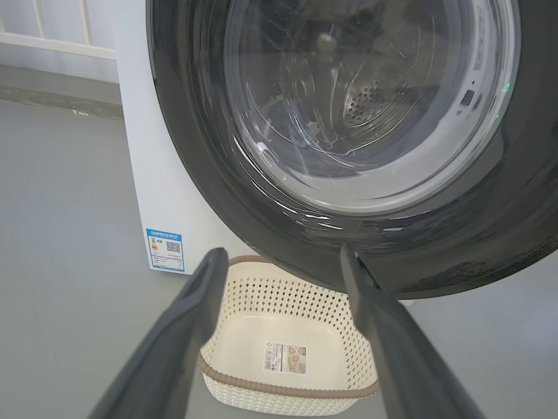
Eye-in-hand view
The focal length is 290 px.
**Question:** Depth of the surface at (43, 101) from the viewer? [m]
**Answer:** 0.968

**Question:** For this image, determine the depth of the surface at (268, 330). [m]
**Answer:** 0.531

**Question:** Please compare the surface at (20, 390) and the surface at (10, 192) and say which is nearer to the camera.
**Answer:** surface at (20, 390)

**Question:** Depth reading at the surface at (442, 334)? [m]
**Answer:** 0.581

